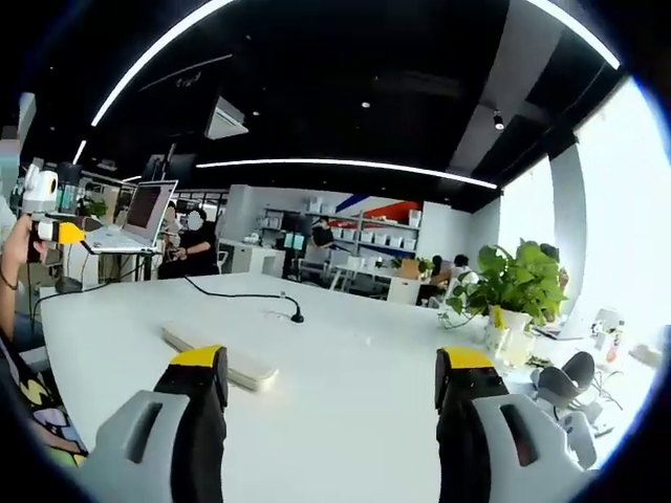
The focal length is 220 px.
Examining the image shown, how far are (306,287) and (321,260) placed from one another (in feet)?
11.608

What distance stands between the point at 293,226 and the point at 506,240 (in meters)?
3.998

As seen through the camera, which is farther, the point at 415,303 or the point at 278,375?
the point at 415,303

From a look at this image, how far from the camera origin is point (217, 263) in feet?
7.322

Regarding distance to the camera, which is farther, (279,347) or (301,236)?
(301,236)

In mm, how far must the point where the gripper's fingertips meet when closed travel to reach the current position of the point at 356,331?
515

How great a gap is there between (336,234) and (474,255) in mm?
3215

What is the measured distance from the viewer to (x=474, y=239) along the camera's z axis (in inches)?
167.34

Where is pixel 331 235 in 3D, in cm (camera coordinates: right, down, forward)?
(-2.2, -34.8, 491.9)

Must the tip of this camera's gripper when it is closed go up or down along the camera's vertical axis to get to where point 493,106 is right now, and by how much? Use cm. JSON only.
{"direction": "up", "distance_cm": 163.1}

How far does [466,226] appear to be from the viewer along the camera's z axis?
459.1 cm

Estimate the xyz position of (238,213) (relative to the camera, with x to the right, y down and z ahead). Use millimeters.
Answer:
(-2389, -955, 5201)

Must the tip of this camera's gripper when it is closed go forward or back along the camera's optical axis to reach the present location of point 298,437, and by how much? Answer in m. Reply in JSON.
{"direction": "forward", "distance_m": 0.061}

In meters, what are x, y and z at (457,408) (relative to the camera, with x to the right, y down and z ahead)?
(0.045, 0.057, 0.055)

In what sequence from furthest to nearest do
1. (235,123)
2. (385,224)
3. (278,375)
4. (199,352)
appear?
(385,224)
(235,123)
(278,375)
(199,352)

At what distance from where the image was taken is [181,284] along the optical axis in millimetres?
662

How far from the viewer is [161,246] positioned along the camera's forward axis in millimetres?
1655

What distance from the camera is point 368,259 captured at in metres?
3.211

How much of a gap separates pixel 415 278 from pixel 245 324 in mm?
2675

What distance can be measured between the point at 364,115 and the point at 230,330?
317.4 cm

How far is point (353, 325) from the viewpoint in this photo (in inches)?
26.04

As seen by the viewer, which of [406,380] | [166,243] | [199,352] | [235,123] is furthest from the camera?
[235,123]

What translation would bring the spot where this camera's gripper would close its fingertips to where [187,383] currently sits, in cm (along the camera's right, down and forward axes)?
(-7.2, -0.1, -6.3)

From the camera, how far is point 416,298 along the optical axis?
106.65 inches

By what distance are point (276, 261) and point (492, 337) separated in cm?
385.7

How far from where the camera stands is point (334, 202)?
5321mm
